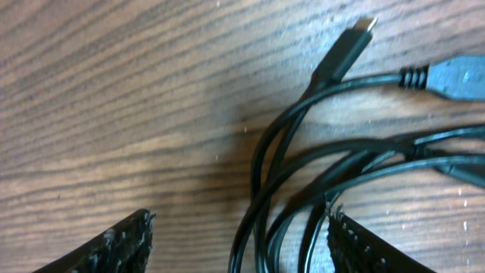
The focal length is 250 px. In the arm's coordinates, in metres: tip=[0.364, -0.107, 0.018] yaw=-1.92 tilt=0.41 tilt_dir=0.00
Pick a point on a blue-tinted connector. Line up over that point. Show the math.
Blue-tinted connector: at (455, 76)
Spot straight below the gripper: (247, 205)
Offset right in the image ≈ 0.084 m
Offset up in the image ≈ 0.058 m
Image right, in the arm's axes = (cos(yaw), sin(yaw)) = (cos(-1.92), sin(-1.92)) = (-0.342, -0.940)
Image up, in the arm's axes = (-sin(yaw), cos(yaw)) = (0.940, -0.342)
Move = offset right × image right + offset up × image up = 0.084 × (-0.342, -0.940) + 0.058 × (0.940, -0.342) = (0.026, -0.099) m
Goal = tip + move = (0.364, -0.107) + (0.026, -0.099) = (0.390, -0.206) m
Length of the move = √(0.026² + (-0.099)²) = 0.102 m
Lined up to begin with (within 0.02 m)? 0.102 ≥ 0.02, so no
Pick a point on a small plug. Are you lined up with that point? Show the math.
Small plug: at (349, 45)
Spot straight below the gripper: (247, 205)
Offset right in the image ≈ 0.044 m
Offset up in the image ≈ 0.071 m
Image right, in the arm's axes = (cos(yaw), sin(yaw)) = (cos(-1.92), sin(-1.92)) = (-0.342, -0.940)
Image up, in the arm's axes = (-sin(yaw), cos(yaw)) = (0.940, -0.342)
Move = offset right × image right + offset up × image up = 0.044 × (-0.342, -0.940) + 0.071 × (0.940, -0.342) = (0.052, -0.066) m
Goal = tip + move = (0.364, -0.107) + (0.052, -0.066) = (0.416, -0.173) m
Length of the move = √(0.052² + (-0.066)²) = 0.084 m
Lined up (within 0.02 m)? 0.084 ≥ 0.02, so no
